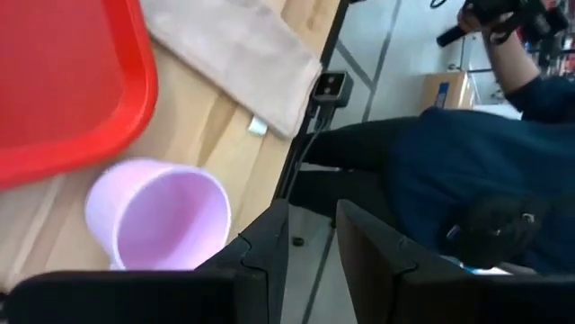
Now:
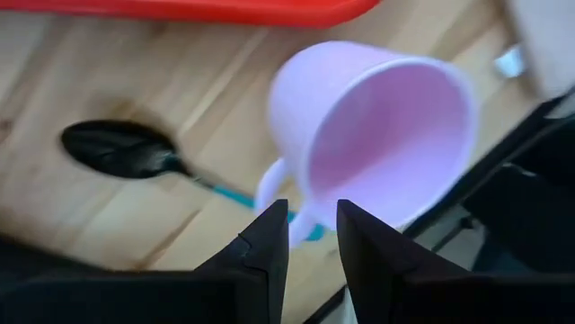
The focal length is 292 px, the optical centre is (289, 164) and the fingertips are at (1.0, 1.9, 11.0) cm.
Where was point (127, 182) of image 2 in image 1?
out of view
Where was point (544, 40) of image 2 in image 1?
[266, 107]
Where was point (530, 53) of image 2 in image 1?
[263, 118]
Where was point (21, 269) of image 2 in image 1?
out of view
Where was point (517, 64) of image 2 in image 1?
[262, 125]
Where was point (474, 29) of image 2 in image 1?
[224, 117]
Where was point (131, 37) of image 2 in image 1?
out of view
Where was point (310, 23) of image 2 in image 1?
[95, 160]
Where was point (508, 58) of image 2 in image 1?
[254, 124]
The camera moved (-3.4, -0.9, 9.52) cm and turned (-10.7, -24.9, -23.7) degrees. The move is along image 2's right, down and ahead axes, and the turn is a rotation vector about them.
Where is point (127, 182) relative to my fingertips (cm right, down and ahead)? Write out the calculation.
In image 1: out of view, so can't triangulate
Estimated depth ≈ 19.9 cm
Right of the camera = (x - centre x) * depth / focal length = (127 - 289) * 19.9 / 292 = -11.0 cm
Down from the camera = (y - centre y) * depth / focal length = (182 - 164) * 19.9 / 292 = 1.2 cm
From the fingertips = (right, down, depth) - fingertips = (-11.0, 1.2, 19.9) - (1.0, 1.9, 11.0) = (-12.0, -0.7, 8.9) cm
Would closing now pinch that exact spot? no
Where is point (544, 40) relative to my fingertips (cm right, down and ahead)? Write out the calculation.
In image 1: (266, 107)
Lens distortion: small
Without the rotation = (266, 107) rotated by (10.7, 24.9, 23.7) degrees = (439, 64)
Parallax in x = 439 - 544 = -105 px
Pixels from centre = 439 - 289 = 150 px
Depth = (focal length * move right - pixels from centre * move ahead) / parallax = (292 * (-3.4) - 150 * 9.52) / (-105) = (-992.8 - 1428) / (-105) = -2420.8 / (-105) = 23.1 cm
Right of the camera ≈ 20.4 cm
Down from the camera ≈ -9.9 cm
From the fingertips = (right, down, depth) - fingertips = (20.4, -9.9, 23.1) - (1.0, 1.9, 11.0) = (19.4, -11.8, 12.1) cm
Would closing now pinch that exact spot? no
